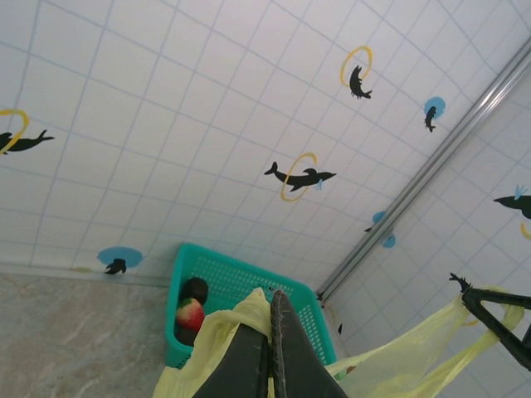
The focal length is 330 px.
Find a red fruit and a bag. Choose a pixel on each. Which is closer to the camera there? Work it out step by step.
Red fruit: at (191, 313), depth ≈ 63.1 cm
Bag: at (392, 371), depth ≈ 32.0 cm
Compare the depths: 32.0 < 63.1
Answer: bag
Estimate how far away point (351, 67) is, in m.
0.612
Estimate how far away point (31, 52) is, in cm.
42.6
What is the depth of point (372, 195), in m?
0.860
